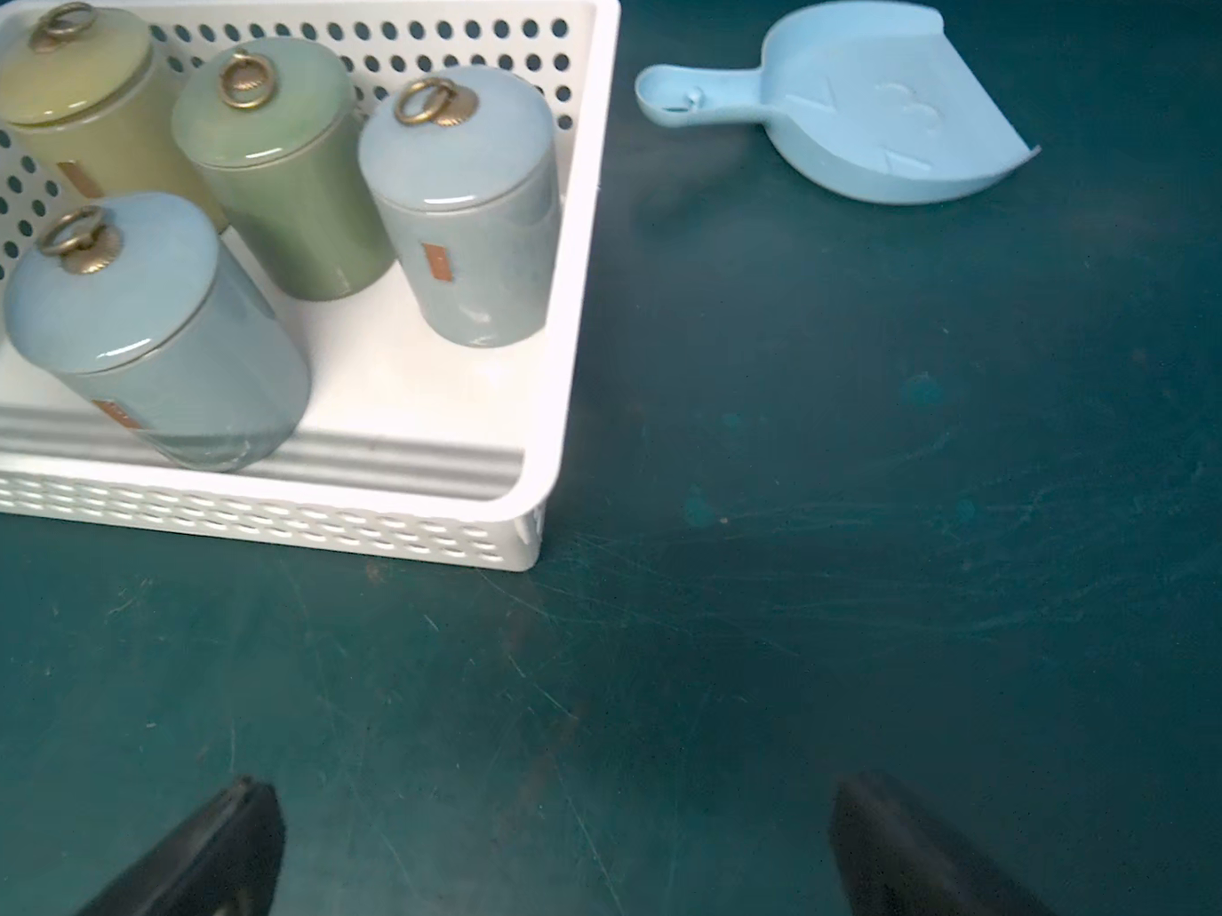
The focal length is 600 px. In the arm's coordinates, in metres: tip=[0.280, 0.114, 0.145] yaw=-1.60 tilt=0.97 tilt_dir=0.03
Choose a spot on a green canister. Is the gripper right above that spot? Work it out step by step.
Green canister: at (263, 119)
Spot straight below the gripper: (591, 836)
Offset right in the image ≈ -0.130 m
Offset up in the image ≈ 0.248 m
Image right, in the arm's axes = (cos(yaw), sin(yaw)) = (cos(-1.60), sin(-1.60)) = (-0.029, -1.000)
Image up, in the arm's axes = (-sin(yaw), cos(yaw)) = (1.000, -0.029)
Move = offset right × image right + offset up × image up = -0.130 × (-0.029, -1.000) + 0.248 × (1.000, -0.029) = (0.252, 0.123) m
Target = tip + move = (0.280, 0.114) + (0.252, 0.123) = (0.532, 0.237) m
Length of the move = √(0.252² + 0.123²) = 0.280 m
Lined up (within 0.02 m)? 0.280 ≥ 0.02, so no
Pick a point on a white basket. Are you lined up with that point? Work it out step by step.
White basket: at (417, 463)
Spot straight below the gripper: (591, 836)
Offset right in the image ≈ -0.077 m
Offset up in the image ≈ 0.145 m
Image right, in the arm's axes = (cos(yaw), sin(yaw)) = (cos(-1.60), sin(-1.60)) = (-0.029, -1.000)
Image up, in the arm's axes = (-sin(yaw), cos(yaw)) = (1.000, -0.029)
Move = offset right × image right + offset up × image up = -0.077 × (-0.029, -1.000) + 0.145 × (1.000, -0.029) = (0.147, 0.073) m
Target = tip + move = (0.280, 0.114) + (0.147, 0.073) = (0.427, 0.187) m
Length of the move = √(0.147² + 0.073²) = 0.164 m
Lined up (within 0.02 m)? 0.164 ≥ 0.02, so no
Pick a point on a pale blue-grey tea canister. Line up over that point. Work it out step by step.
Pale blue-grey tea canister: at (139, 312)
Spot straight below the gripper: (591, 836)
Offset right in the image ≈ -0.157 m
Offset up in the image ≈ 0.153 m
Image right, in the arm's axes = (cos(yaw), sin(yaw)) = (cos(-1.60), sin(-1.60)) = (-0.029, -1.000)
Image up, in the arm's axes = (-sin(yaw), cos(yaw)) = (1.000, -0.029)
Move = offset right × image right + offset up × image up = -0.157 × (-0.029, -1.000) + 0.153 × (1.000, -0.029) = (0.158, 0.153) m
Target = tip + move = (0.280, 0.114) + (0.158, 0.153) = (0.438, 0.267) m
Length of the move = √(0.158² + 0.153²) = 0.220 m
Already lined up (within 0.02 m)? 0.220 ≥ 0.02, so no
